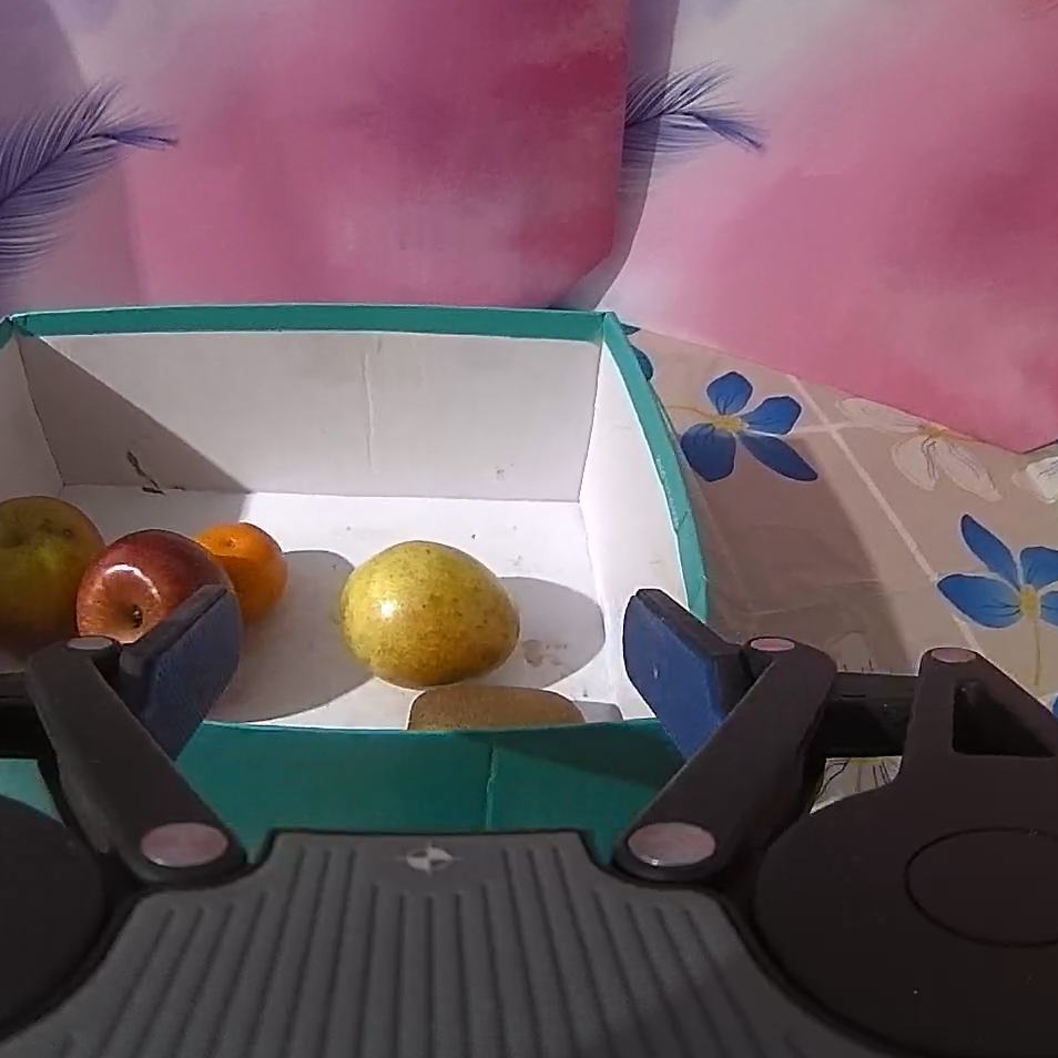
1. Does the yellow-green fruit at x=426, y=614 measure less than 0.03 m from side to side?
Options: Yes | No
No
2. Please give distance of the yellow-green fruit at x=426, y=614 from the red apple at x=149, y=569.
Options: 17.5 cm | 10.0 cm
10.0 cm
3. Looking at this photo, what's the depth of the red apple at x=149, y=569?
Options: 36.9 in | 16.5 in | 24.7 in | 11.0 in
11.0 in
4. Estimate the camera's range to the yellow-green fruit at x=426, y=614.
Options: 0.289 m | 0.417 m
0.289 m
